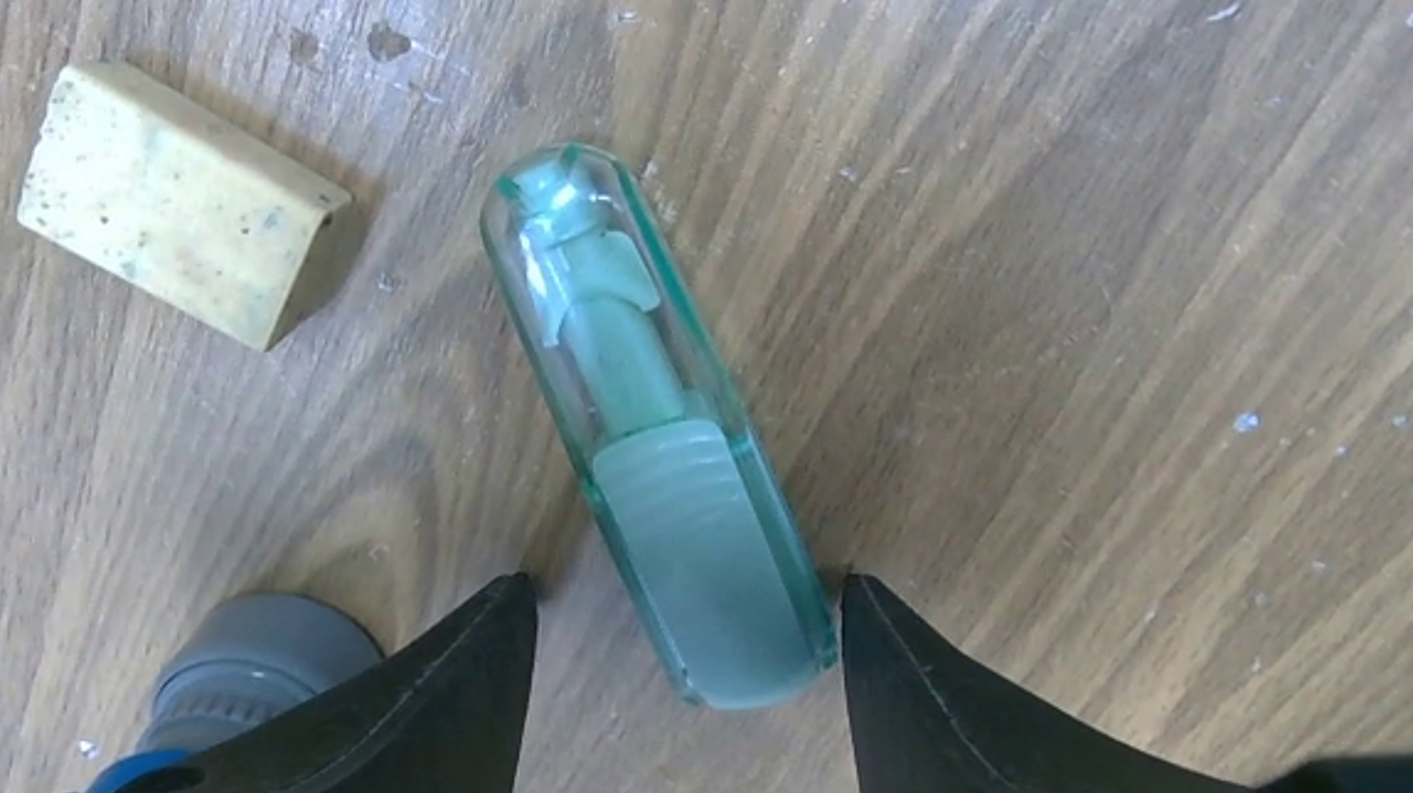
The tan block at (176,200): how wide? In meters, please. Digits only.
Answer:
0.024
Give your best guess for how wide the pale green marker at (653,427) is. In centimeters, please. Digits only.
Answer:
2.4
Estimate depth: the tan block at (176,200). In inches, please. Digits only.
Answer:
4.5
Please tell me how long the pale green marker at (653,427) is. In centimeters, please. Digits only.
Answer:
8.3
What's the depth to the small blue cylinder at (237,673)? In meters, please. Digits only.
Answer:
0.140
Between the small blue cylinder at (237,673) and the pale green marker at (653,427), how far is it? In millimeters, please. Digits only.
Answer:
73
